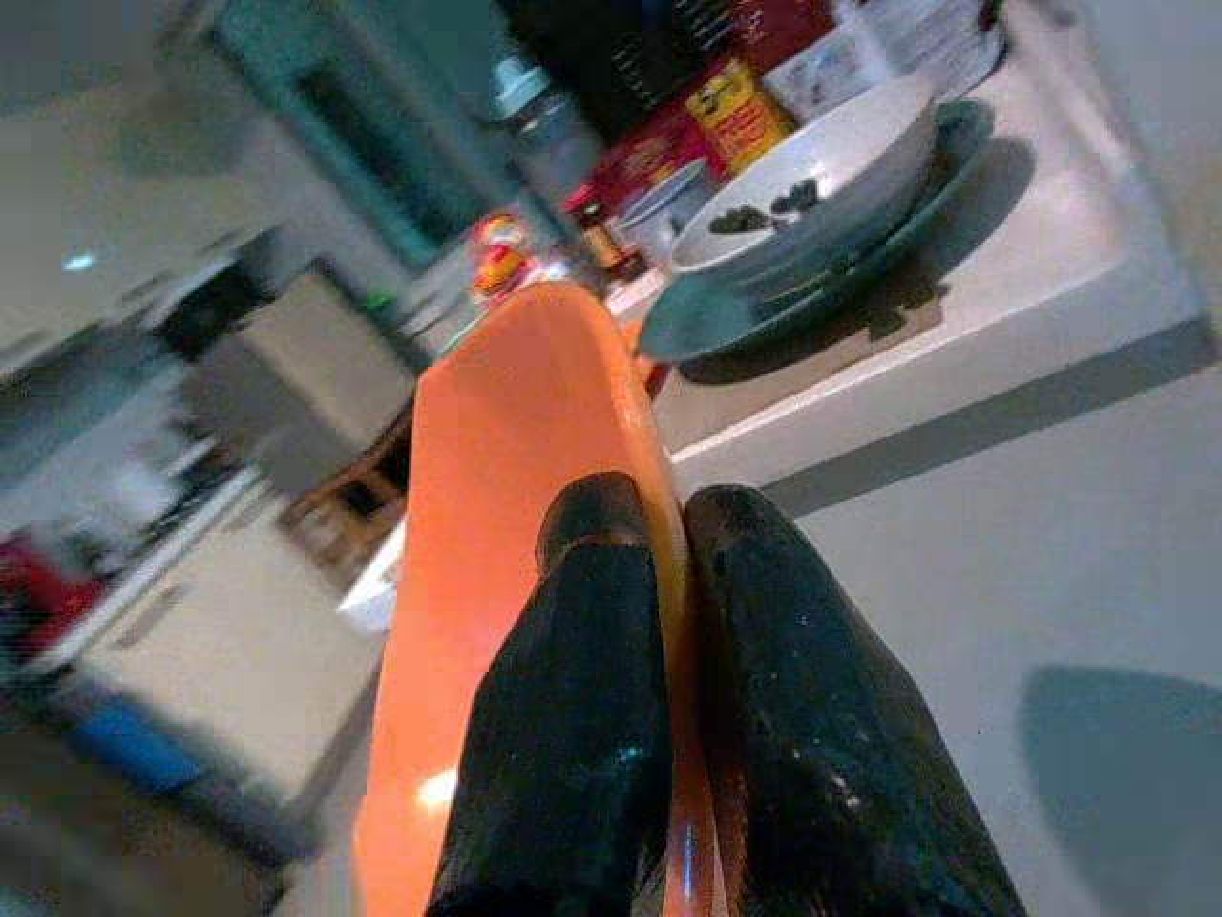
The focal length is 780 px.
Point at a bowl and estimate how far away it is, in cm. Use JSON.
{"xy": [871, 182], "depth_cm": 33.4}
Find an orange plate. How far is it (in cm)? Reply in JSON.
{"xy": [537, 405], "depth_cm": 15.7}
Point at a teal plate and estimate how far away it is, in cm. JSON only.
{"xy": [701, 319], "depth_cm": 45.5}
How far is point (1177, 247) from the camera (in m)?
0.25
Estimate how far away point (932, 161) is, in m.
0.36
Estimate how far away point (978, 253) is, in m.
0.34
